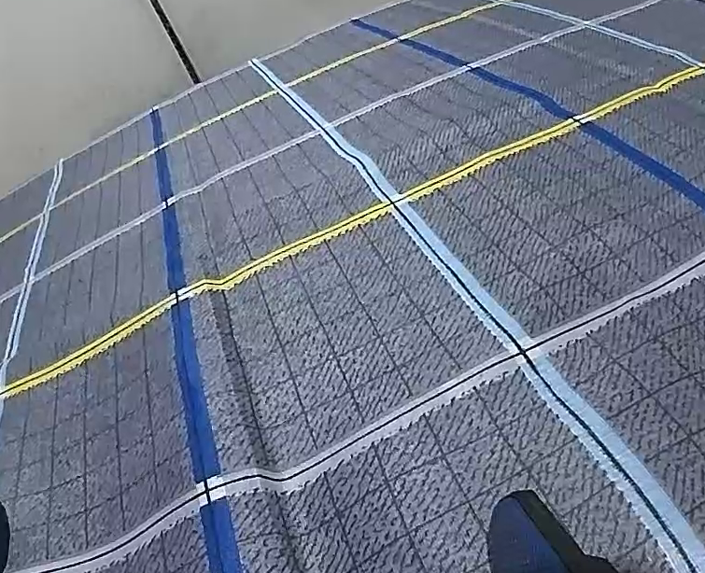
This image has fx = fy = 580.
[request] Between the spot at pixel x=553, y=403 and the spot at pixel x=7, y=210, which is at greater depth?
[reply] spot at pixel x=7, y=210
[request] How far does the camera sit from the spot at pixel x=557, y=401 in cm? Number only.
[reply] 14.8
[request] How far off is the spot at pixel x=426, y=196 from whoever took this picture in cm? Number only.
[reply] 24.9
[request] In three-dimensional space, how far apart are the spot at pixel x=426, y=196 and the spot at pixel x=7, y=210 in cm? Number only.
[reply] 40.6
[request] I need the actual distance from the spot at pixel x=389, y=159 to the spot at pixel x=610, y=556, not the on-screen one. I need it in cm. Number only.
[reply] 21.7
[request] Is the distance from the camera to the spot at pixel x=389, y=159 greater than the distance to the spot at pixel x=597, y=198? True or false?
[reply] true
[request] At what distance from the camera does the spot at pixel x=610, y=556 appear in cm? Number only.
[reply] 11.0
